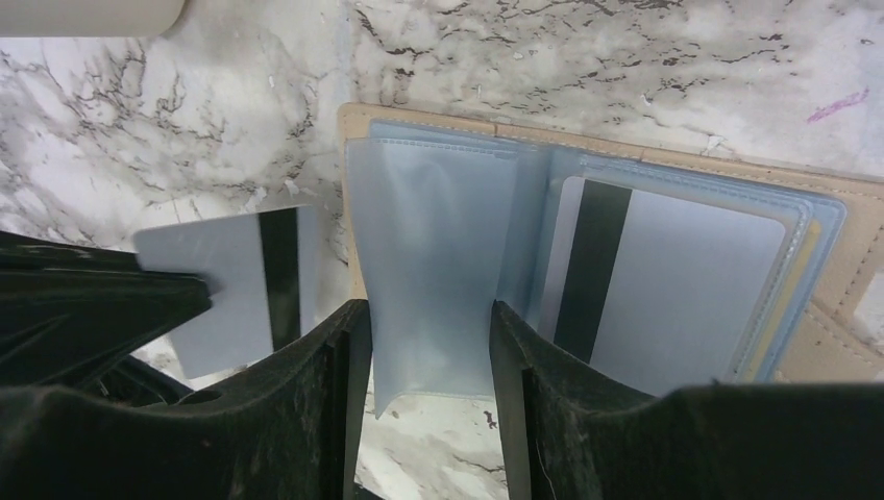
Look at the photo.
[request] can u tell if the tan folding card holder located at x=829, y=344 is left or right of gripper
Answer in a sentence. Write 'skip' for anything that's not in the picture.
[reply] The tan folding card holder located at x=829, y=344 is positioned to the gripper's right.
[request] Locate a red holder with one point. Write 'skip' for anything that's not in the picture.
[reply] skip
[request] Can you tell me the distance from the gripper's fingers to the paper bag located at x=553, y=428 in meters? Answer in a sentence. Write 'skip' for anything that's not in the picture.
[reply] skip
